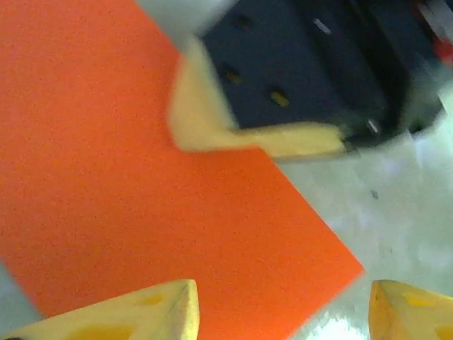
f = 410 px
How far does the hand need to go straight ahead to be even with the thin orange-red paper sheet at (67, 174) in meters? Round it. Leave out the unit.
0.07
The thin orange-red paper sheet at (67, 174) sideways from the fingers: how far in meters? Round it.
left: 0.09
